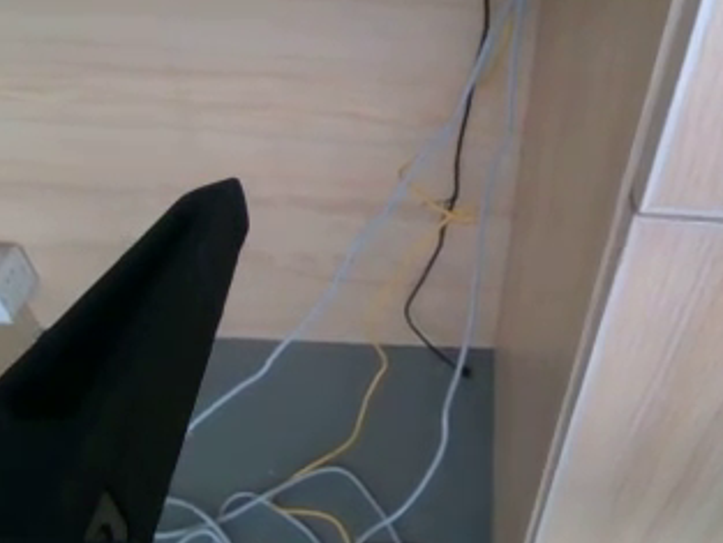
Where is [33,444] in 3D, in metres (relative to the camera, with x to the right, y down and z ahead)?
(-0.032, 0.017, 0.085)

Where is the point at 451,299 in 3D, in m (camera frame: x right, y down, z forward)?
(0.135, 0.045, 1.129)

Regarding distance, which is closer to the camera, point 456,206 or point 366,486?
point 456,206

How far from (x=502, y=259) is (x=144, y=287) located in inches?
38.10

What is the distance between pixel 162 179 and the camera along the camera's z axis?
1.033 meters

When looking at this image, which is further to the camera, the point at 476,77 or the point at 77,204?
the point at 77,204

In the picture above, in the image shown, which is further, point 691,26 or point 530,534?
point 530,534

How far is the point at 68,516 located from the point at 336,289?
1.069m

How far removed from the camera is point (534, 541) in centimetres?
63.1

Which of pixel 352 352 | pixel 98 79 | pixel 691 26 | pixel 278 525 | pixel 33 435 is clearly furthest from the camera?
pixel 352 352

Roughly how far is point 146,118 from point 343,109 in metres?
0.237

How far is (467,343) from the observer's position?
1.191 metres

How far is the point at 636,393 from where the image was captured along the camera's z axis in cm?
47.2

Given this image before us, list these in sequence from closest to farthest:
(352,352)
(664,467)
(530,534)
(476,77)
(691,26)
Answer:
1. (691,26)
2. (664,467)
3. (530,534)
4. (476,77)
5. (352,352)

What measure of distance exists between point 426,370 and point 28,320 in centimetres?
59.5

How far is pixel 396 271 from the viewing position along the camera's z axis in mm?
1097

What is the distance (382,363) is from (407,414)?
93 millimetres

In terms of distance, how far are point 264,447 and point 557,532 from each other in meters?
0.614

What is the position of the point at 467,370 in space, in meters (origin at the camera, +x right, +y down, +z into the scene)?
(0.166, 0.157, 1.183)

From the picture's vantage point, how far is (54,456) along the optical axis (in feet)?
0.274

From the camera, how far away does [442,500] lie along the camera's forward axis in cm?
108.2

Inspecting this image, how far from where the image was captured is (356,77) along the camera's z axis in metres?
0.858

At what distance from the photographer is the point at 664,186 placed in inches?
13.44
